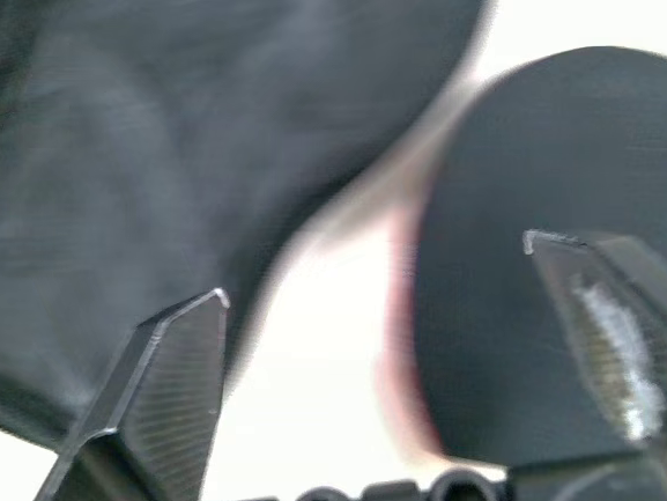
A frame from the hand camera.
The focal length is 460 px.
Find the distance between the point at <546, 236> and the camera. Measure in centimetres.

Approximately 9.6 cm.

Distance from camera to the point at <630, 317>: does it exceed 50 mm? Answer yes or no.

Yes.

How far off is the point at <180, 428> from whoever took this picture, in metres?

Approximately 0.074 m.

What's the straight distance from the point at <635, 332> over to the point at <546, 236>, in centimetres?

Approximately 3.1 cm.

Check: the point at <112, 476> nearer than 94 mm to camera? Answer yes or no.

Yes.

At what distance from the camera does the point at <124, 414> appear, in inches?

Approximately 2.4 in.

